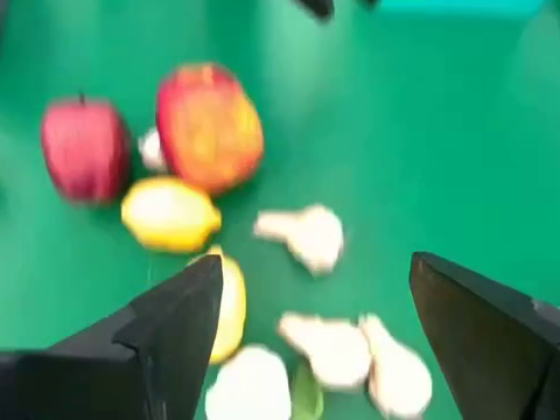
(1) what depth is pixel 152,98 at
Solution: 35.2cm
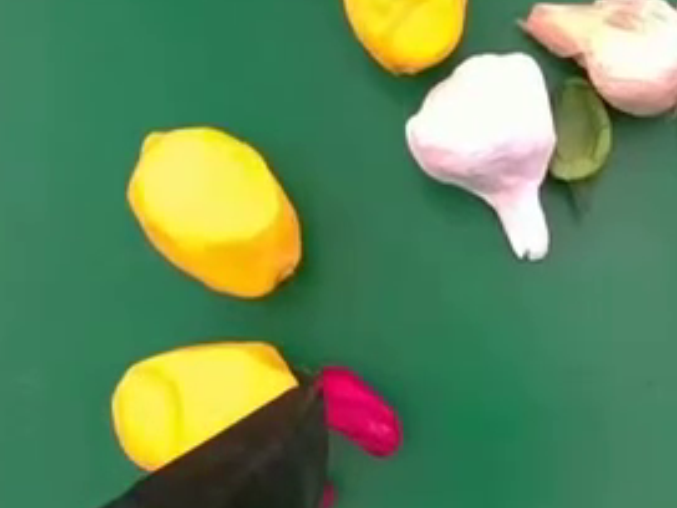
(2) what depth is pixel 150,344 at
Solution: 34.2cm
